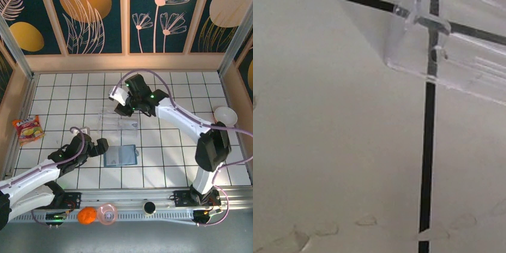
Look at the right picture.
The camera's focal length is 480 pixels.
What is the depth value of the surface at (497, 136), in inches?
7.3

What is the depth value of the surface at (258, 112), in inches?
6.4

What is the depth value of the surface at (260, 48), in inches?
6.7

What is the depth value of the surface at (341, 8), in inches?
7.2

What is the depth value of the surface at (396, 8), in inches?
7.4

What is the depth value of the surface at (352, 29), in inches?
7.1

